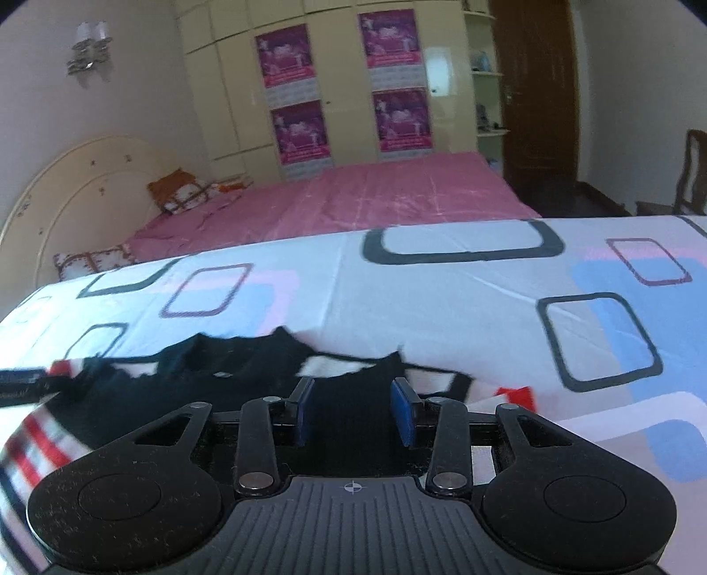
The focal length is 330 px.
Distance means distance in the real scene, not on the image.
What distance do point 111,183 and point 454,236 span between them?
172.7 centimetres

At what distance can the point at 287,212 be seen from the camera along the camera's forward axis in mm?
1316

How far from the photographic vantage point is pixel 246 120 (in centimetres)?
208.4

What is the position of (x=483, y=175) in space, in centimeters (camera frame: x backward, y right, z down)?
(-128.7, 56.7, -57.1)

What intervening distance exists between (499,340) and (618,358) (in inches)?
4.22

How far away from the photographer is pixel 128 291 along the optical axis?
0.437m

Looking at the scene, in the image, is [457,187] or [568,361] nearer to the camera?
[568,361]

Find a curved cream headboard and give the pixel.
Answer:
(80,185)

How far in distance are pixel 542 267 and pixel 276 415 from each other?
32.4 cm

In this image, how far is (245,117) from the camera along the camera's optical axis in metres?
2.075

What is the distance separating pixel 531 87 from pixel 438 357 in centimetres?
303.0

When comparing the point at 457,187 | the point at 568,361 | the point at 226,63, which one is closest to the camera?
the point at 568,361

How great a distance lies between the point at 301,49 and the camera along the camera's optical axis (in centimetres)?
175.1

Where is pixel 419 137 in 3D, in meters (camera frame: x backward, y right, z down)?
(-2.103, 0.466, -1.204)

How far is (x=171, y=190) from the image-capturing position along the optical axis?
1.665 m

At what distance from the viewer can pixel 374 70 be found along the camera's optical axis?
6.012 feet

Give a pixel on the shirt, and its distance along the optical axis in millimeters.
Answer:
(198, 380), 251 millimeters

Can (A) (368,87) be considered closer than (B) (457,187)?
No

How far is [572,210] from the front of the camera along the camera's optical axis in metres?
2.100
